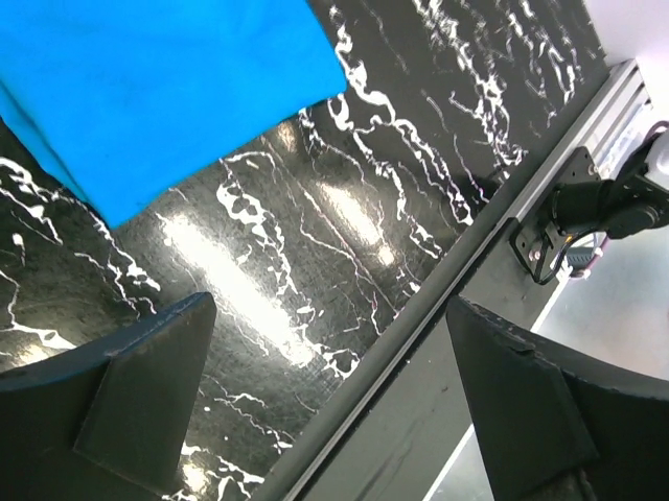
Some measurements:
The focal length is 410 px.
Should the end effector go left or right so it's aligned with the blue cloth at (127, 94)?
left
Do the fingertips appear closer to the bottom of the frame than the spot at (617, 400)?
no
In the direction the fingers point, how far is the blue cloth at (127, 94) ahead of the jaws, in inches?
6.4
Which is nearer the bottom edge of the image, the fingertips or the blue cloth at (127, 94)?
the fingertips
